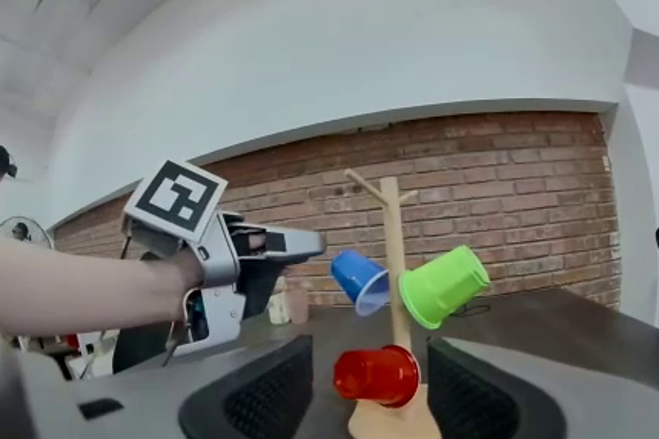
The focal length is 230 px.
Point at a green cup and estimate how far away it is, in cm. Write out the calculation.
Position in the image: (447, 281)
Opposite edges: (432, 261), (456, 309)
Size in pixels = √((456 - 432)² + (309 - 261)²) = 54 px
True size ≈ 5.6 cm
Depth = focal length · true size / size in pixels = 230 · 5.6 / 54 = 23.9 cm
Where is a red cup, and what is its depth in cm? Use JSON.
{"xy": [366, 375], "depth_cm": 19.4}
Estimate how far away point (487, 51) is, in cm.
65.1
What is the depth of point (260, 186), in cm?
96.2
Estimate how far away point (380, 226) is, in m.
0.85
